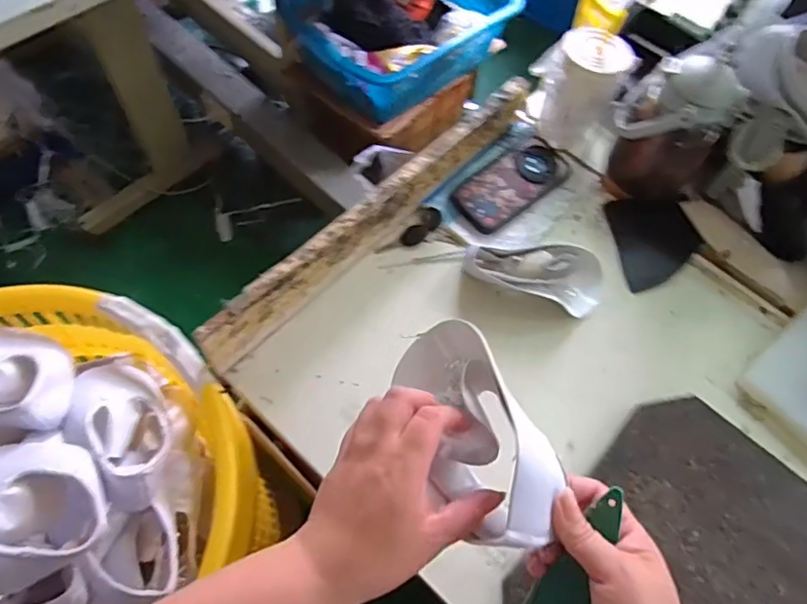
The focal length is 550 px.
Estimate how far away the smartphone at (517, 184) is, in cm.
75.1
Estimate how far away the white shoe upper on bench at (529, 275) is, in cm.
68.2
